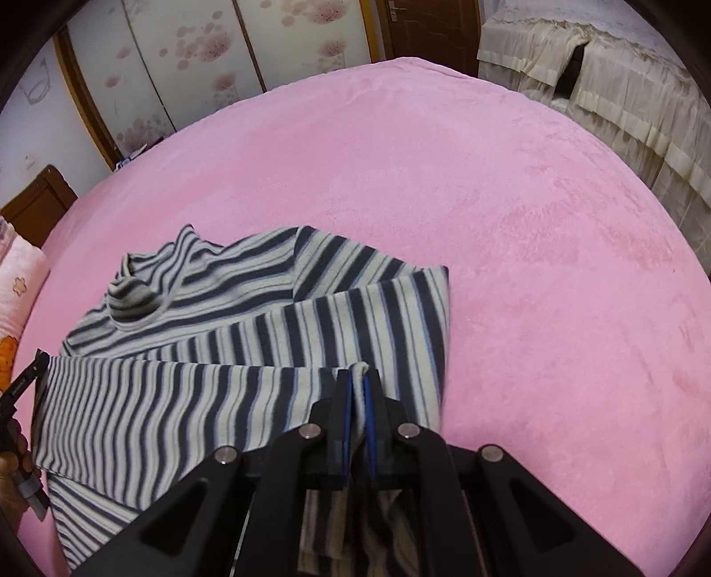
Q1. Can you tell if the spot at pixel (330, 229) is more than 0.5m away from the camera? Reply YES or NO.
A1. NO

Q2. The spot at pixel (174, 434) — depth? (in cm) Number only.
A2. 13.2

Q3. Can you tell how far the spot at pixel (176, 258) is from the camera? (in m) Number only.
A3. 0.215

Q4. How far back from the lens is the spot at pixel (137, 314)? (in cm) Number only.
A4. 19.4

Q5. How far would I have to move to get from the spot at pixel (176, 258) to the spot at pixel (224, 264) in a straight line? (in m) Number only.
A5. 0.077

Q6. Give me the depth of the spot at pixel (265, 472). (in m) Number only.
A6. 0.059

